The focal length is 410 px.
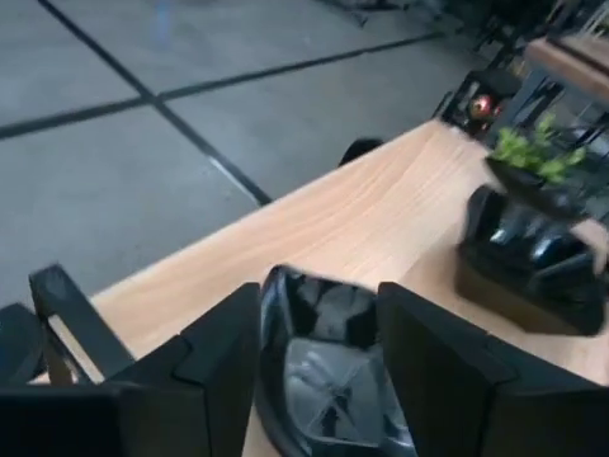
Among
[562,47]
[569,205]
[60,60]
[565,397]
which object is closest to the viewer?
[565,397]

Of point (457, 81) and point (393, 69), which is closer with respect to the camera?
point (393, 69)

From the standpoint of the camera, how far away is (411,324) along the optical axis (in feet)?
0.28

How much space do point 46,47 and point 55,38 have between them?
0.11 metres

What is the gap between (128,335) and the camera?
6.78 inches

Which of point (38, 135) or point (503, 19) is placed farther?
point (503, 19)

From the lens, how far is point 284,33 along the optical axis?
3.09 m

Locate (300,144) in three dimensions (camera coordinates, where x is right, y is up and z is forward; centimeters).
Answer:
(-2.6, 43.5, 213.1)

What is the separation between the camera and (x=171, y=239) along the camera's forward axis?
144.3cm

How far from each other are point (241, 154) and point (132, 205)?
23.79 inches

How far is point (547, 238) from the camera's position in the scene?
28.5 cm

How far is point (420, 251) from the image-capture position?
0.916 feet

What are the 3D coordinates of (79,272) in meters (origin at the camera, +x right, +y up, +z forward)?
(-0.698, -0.135, 1.233)

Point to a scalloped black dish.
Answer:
(322, 368)

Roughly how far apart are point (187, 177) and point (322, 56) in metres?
1.80

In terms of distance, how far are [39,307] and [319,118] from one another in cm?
232.6

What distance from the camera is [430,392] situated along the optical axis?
0.256 ft

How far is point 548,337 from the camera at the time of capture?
26.4cm
